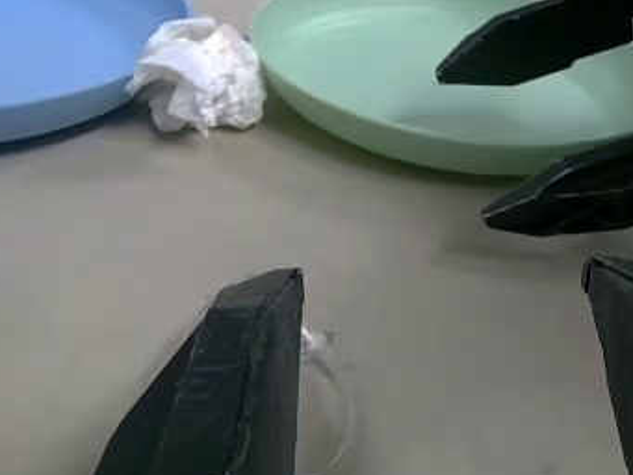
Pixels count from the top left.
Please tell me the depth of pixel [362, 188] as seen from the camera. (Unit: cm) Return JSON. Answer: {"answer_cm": 25.6}
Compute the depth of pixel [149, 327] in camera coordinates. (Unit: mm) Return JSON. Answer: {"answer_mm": 193}
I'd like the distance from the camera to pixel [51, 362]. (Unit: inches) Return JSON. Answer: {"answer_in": 7.2}
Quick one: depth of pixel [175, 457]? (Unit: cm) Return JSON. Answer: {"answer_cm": 6.6}
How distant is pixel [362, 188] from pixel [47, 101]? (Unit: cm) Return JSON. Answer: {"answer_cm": 10.9}
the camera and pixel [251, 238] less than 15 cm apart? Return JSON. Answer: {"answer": false}
